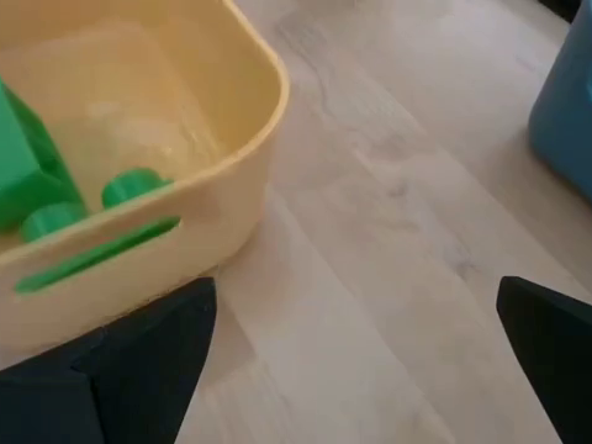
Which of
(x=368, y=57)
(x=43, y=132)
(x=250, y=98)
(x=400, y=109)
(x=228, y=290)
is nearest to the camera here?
(x=250, y=98)

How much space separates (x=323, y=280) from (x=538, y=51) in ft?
0.71

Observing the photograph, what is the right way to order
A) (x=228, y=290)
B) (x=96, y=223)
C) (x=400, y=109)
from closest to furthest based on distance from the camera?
(x=96, y=223) → (x=228, y=290) → (x=400, y=109)

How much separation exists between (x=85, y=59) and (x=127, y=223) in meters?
0.18

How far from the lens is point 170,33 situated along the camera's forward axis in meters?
0.22

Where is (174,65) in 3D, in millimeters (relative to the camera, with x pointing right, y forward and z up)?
(-67, 224, 86)

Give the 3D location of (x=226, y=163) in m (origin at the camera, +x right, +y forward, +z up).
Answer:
(-0.017, 0.100, 0.014)

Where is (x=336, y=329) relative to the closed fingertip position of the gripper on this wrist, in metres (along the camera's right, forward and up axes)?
(-0.001, 0.049, -0.024)

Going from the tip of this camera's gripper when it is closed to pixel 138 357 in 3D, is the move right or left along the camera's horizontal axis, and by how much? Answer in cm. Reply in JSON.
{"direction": "left", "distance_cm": 4.4}

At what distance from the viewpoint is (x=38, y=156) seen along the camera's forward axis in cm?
16.8

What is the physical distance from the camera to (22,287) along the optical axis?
0.10 m

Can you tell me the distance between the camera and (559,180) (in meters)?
0.20

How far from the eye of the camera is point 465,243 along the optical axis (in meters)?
0.18

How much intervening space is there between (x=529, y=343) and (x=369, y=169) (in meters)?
0.12

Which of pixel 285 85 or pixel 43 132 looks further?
pixel 43 132

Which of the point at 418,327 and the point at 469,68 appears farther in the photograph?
the point at 469,68

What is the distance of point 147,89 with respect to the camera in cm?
22.0

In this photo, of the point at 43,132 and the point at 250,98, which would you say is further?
the point at 43,132

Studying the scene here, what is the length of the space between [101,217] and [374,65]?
0.20m

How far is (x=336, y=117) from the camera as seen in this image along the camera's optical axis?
217 mm

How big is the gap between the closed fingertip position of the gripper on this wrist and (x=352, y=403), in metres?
0.06

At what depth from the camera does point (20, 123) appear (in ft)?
0.55

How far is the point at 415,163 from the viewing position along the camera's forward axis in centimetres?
20.2

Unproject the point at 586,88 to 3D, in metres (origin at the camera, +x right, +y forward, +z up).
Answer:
(0.120, 0.156, 0.055)

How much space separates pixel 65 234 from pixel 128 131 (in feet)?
0.43

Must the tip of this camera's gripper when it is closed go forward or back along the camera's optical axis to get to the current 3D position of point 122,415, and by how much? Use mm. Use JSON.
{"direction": "back", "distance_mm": 41}

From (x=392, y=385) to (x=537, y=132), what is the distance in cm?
14.8
